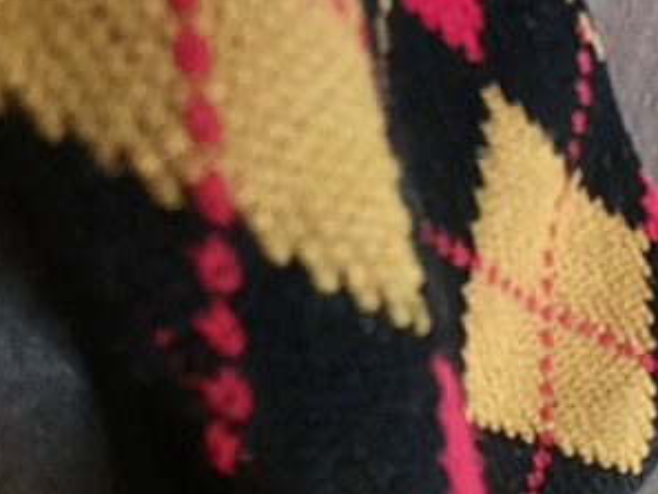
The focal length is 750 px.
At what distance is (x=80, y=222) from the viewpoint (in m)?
0.050

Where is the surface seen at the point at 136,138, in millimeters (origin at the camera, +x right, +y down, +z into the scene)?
(-13, -7, 49)

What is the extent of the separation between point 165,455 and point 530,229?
1.84 inches

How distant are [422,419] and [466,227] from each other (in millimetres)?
24

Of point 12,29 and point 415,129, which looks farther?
point 415,129

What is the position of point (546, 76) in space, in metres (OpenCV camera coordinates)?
(0.025, -0.020, 0.082)

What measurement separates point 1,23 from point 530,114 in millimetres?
57

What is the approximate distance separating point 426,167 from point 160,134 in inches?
1.23

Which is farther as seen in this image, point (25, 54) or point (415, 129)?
point (415, 129)

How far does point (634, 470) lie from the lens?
0.096 meters

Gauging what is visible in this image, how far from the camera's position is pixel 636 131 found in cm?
11.3

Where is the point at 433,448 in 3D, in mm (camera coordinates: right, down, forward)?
(8, 17, 62)

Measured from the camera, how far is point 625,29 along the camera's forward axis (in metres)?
0.106

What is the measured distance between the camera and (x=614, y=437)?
0.306ft

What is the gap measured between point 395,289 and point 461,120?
0.024 m

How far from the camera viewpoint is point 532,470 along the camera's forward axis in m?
0.088

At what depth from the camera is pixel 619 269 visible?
0.091 meters

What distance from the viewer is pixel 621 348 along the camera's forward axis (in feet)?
0.302

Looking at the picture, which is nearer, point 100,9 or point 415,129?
point 100,9

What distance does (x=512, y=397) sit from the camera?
8.4 cm
